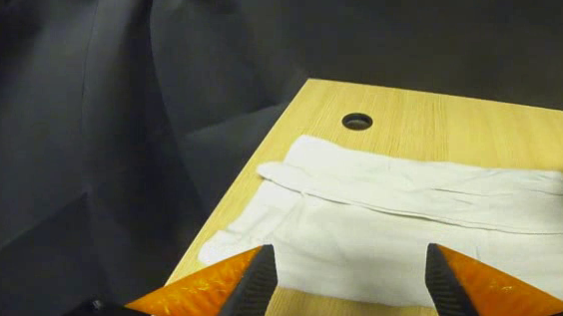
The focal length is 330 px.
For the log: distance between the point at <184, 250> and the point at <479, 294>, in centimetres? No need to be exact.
81 centimetres.

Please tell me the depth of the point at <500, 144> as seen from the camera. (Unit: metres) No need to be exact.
0.46 metres.

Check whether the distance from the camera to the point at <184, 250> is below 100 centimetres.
Yes.

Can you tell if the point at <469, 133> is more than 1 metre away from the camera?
No.

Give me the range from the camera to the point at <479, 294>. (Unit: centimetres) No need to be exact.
9 centimetres.

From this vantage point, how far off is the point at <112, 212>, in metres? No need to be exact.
0.61 metres.

